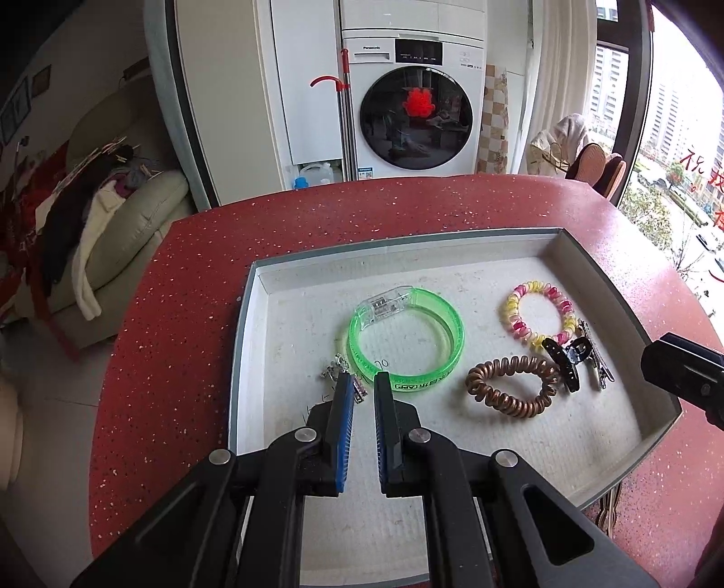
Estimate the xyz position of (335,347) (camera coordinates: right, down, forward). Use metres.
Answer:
(-0.020, 0.025, 0.187)

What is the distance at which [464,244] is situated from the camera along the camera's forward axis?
0.723ft

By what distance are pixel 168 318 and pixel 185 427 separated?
11.8 centimetres

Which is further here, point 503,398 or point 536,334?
point 536,334

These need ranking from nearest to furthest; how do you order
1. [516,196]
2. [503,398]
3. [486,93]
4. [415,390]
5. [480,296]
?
[503,398] < [415,390] < [480,296] < [516,196] < [486,93]

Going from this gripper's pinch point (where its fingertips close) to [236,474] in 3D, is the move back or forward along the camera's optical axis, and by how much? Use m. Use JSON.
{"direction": "back", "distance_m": 0.070}

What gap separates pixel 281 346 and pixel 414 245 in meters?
0.127

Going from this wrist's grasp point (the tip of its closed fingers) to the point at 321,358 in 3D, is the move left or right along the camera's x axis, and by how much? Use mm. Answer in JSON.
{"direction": "left", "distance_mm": 28}

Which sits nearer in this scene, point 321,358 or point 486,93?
point 321,358

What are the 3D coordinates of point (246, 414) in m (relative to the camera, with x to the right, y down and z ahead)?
(-0.066, 0.059, 0.139)

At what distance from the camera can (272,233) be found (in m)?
0.292

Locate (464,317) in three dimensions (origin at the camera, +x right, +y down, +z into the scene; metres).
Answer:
(0.073, 0.006, 0.197)

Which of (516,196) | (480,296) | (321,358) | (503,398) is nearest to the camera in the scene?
(503,398)

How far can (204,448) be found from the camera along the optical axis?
0.475ft

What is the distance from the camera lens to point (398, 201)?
0.322 meters

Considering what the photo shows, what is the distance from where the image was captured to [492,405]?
138mm

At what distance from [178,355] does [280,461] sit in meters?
0.187

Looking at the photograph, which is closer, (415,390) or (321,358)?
(415,390)

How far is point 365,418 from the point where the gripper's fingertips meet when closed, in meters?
0.037

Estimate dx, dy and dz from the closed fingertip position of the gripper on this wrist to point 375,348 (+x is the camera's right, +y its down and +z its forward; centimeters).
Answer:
(0.7, -0.9, 5.4)

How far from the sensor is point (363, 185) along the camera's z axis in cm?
35.6

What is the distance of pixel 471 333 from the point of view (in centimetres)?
18.8

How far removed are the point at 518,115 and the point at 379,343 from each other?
1.569 m

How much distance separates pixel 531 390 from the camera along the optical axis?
154mm

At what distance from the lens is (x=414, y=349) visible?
18.2 centimetres

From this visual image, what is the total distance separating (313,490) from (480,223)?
30.4 cm
